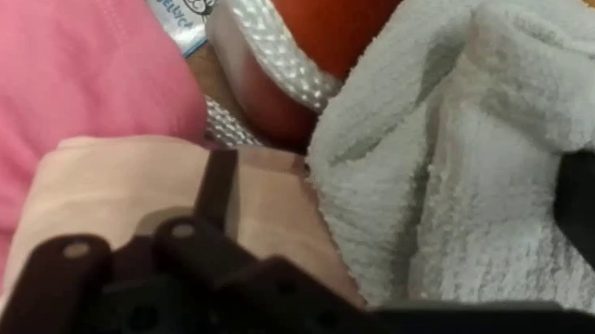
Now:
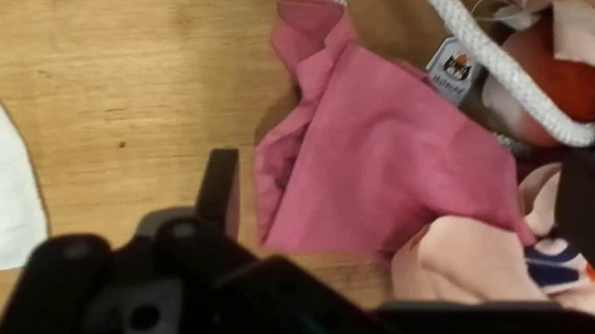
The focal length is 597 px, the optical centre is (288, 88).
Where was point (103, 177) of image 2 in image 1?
out of view
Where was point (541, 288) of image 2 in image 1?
hidden
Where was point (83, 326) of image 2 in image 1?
on the gripper
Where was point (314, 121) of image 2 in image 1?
out of view
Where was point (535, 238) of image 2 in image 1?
hidden
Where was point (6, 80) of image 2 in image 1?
out of view
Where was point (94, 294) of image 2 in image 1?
on the gripper
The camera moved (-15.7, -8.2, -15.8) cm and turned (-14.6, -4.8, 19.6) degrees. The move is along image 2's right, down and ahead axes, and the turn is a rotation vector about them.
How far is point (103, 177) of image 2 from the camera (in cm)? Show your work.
Match in image 1: out of view, so can't triangulate
Estimated depth: about 40.3 cm
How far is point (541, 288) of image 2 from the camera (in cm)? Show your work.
Match in image 1: hidden, so can't triangulate
Estimated depth: about 34.3 cm
